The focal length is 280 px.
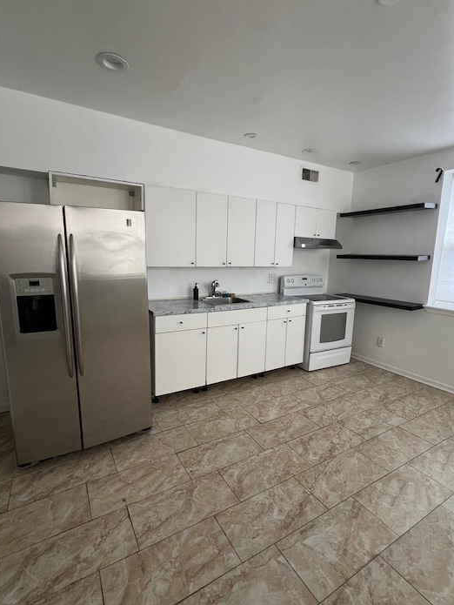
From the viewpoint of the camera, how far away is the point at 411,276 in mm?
3644

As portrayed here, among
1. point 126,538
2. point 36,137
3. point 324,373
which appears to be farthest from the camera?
point 324,373

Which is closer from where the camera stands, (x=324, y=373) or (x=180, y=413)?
(x=180, y=413)

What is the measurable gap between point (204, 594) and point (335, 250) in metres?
4.37

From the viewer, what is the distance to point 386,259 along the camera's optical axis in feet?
12.3

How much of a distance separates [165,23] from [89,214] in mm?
1187

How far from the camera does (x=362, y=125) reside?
272 cm

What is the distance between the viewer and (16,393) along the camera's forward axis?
1914 mm

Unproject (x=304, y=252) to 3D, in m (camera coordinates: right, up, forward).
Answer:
(1.18, 0.75, 4.31)

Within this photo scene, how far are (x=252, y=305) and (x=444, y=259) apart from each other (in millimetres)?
2368

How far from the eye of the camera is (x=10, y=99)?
7.29 feet

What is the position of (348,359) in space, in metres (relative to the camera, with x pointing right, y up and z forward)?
(1.75, -0.82, 4.11)

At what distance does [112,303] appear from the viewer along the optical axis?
2.14m

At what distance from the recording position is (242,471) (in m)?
2.04

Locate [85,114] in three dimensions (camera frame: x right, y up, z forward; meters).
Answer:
(-1.25, 1.67, 2.51)

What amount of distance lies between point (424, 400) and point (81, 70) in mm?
4305

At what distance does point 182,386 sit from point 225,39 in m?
2.73

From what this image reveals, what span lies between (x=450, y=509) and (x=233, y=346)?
6.77 feet

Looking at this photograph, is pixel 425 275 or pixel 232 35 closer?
pixel 232 35

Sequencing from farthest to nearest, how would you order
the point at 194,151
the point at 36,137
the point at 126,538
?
the point at 194,151
the point at 36,137
the point at 126,538

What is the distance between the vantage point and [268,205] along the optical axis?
3.52 m

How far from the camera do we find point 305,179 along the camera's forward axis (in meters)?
3.93

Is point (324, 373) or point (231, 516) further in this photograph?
point (324, 373)
